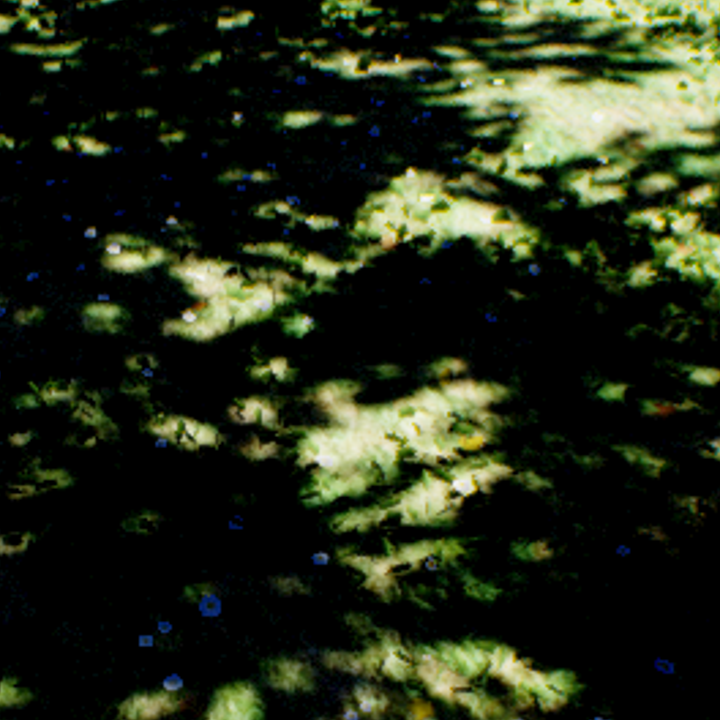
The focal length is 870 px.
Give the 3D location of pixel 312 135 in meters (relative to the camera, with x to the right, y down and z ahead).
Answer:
(-0.40, -1.50, 6.61)

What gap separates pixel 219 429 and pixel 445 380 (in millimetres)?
1268

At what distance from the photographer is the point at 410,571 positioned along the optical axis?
3.93m

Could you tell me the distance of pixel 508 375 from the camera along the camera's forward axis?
499 centimetres

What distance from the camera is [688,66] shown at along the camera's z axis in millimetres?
7793

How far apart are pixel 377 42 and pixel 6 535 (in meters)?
5.38

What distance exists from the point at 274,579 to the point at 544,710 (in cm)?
123

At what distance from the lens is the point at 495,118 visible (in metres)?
6.99

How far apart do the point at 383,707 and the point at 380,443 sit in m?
1.45

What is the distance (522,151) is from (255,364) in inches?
110

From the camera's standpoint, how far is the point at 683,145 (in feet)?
22.7

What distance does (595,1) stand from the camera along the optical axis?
28.0ft

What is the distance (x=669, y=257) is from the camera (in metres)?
5.94

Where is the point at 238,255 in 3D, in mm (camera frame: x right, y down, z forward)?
(-771, -604, 5519)

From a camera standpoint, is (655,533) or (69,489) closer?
(69,489)

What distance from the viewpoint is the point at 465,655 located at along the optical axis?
12.0 ft

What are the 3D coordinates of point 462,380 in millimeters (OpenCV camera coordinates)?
(505, 148, 4916)

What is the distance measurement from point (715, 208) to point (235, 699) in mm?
4550

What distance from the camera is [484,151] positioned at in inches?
262
